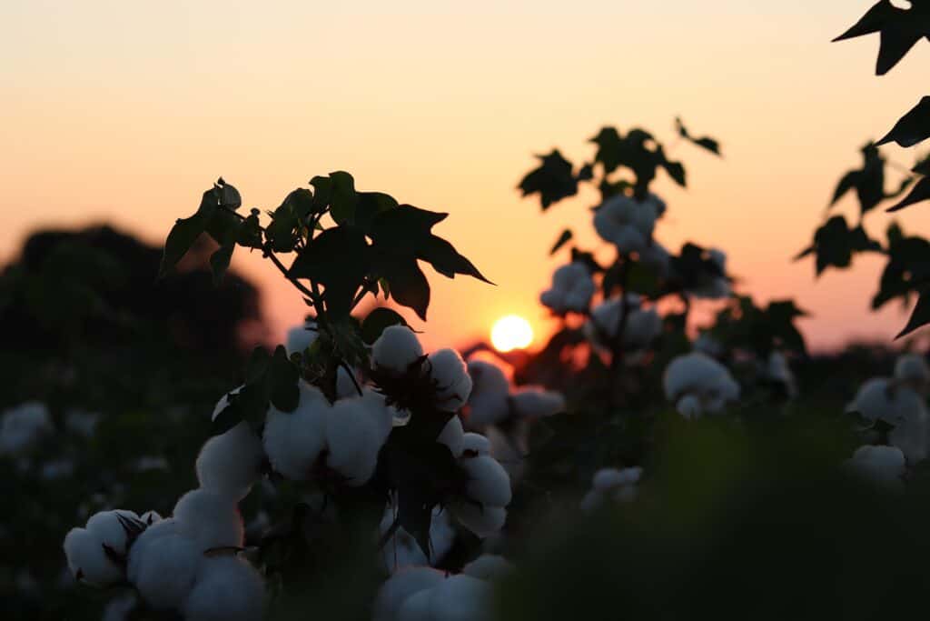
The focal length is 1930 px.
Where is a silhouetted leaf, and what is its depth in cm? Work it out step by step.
Pixel: (550, 180)
Opposite edges: (524, 195), (571, 165)
Span in the image = sqrt((571 - 524)^2 + (195 - 165)^2) = 56 px
True span ≈ 5.0 cm
Distance = focal length * true span / span in the image = 1930 * 5.0 / 56 = 172.3 cm
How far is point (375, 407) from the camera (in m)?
1.10
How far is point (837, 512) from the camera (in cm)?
72.4
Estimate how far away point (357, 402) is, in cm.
108.7
